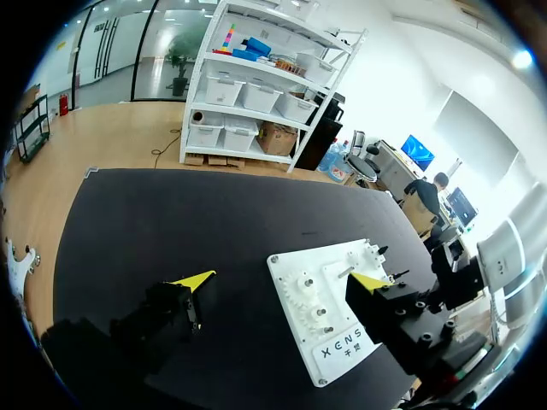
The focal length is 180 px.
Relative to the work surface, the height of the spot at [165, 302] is 18 centimeters.
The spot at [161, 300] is 18 centimeters above the work surface.
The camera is 26 centimeters above the work surface.
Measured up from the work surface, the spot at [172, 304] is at 18 centimeters.
